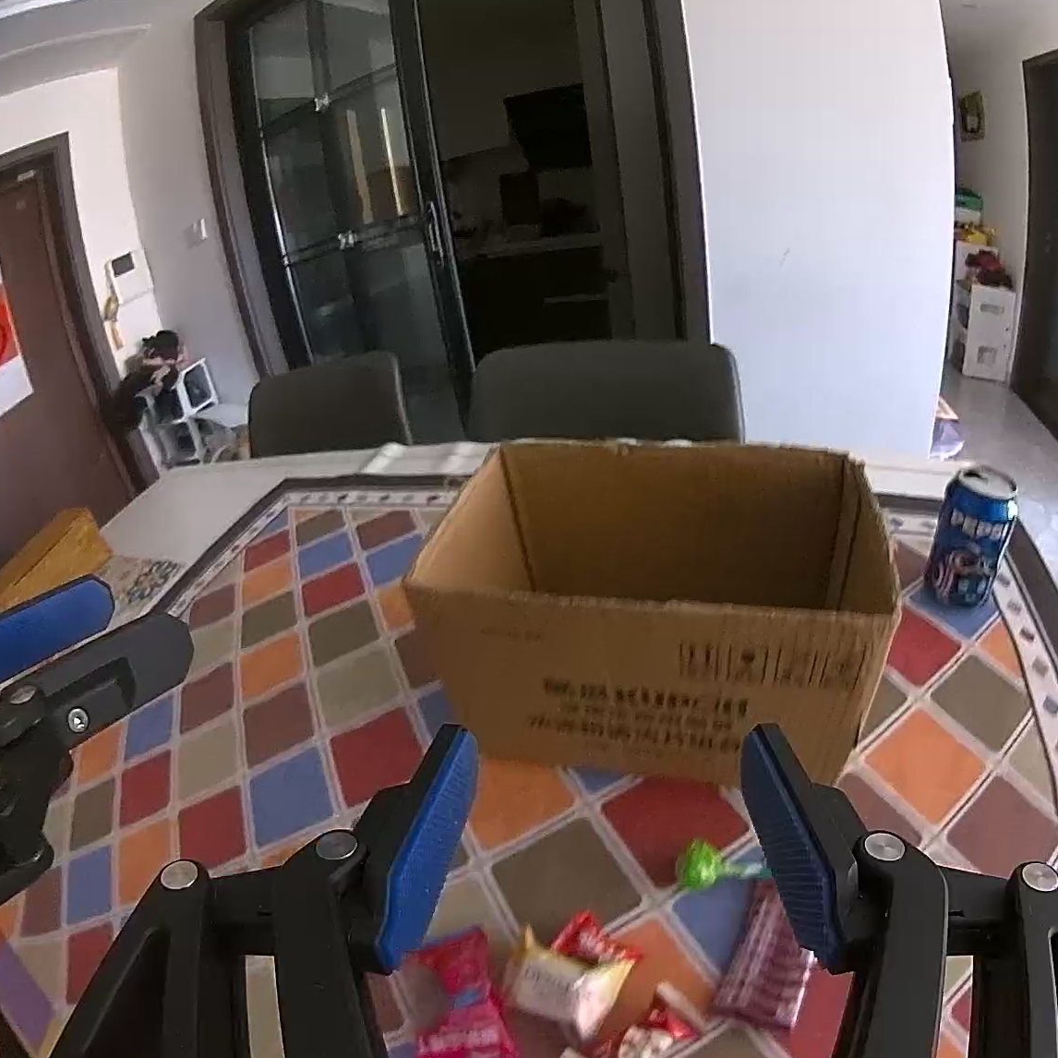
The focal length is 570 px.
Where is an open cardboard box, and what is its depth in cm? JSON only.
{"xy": [656, 629], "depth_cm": 23.9}
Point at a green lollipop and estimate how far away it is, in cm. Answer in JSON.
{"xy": [703, 864], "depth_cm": 26.4}
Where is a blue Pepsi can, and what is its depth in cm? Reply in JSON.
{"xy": [970, 536], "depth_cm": 36.6}
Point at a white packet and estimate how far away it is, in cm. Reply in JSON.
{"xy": [569, 979], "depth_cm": 21.7}
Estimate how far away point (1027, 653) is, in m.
0.361
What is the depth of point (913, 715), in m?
0.341
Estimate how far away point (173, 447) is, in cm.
173.2
